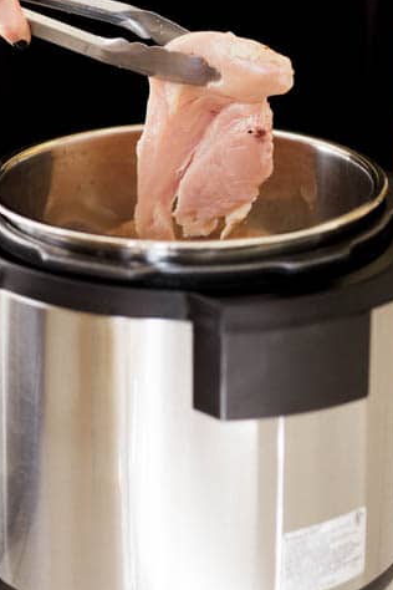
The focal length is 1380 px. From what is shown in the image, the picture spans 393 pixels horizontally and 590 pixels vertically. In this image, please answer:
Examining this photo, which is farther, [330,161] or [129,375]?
[330,161]

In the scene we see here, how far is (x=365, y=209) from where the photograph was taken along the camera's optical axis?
2.74ft

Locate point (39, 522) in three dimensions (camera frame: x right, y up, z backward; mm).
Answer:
(-95, -136, -841)

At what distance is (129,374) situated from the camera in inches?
30.5

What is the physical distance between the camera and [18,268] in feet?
2.57

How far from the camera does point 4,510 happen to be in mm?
860

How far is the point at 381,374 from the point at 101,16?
299 mm

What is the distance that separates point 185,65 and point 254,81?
5 cm

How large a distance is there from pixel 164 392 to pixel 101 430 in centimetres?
5

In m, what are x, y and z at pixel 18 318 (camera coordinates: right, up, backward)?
(-0.10, -0.01, -0.80)

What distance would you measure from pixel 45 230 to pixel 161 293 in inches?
3.5

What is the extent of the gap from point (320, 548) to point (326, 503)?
29 millimetres

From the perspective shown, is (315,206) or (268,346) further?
(315,206)

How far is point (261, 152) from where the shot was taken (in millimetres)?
977

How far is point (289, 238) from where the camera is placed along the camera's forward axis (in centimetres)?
78

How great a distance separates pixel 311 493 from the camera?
2.69 ft

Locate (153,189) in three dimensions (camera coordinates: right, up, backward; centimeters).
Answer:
(-3, 8, -100)

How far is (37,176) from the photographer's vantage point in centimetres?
97

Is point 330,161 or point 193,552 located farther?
point 330,161

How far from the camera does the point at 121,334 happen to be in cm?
77

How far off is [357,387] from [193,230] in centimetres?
26
